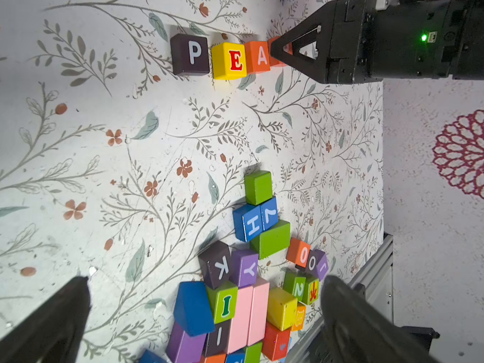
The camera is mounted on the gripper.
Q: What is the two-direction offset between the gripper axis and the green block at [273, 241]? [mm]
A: right: 68 and down: 134
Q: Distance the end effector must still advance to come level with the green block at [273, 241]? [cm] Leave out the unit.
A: 15.2
